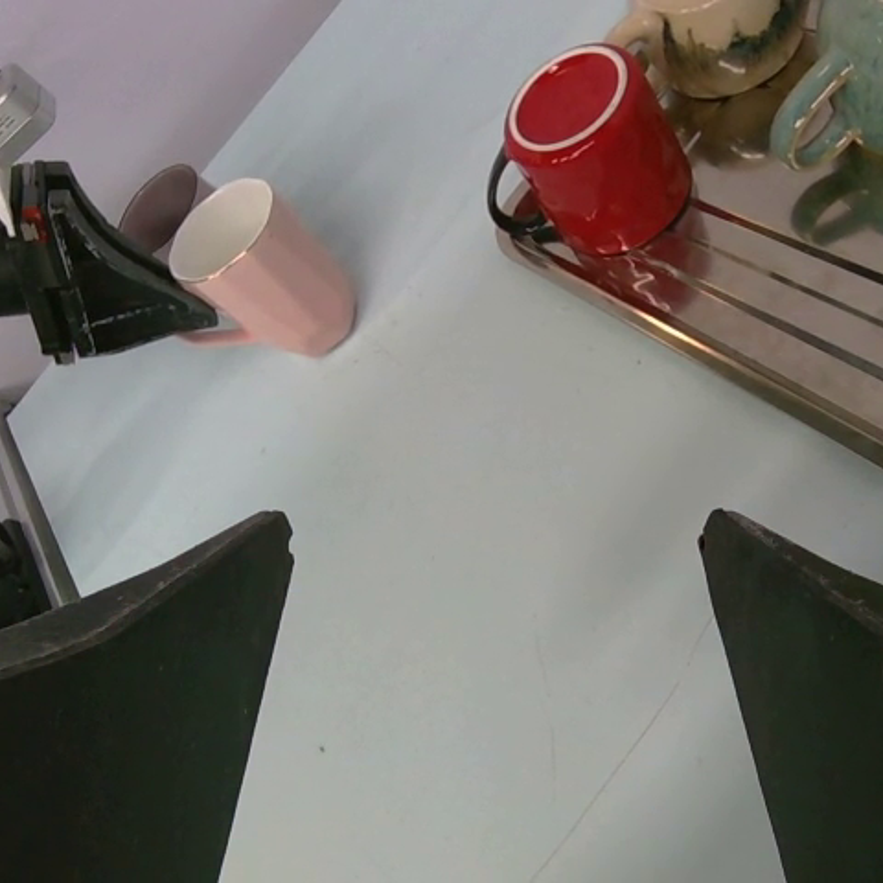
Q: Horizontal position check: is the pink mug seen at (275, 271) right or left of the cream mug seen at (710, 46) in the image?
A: left
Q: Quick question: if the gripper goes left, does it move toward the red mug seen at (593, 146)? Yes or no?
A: no
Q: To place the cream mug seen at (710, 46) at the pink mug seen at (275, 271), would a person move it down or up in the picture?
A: down
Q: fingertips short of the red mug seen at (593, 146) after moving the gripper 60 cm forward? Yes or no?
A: no
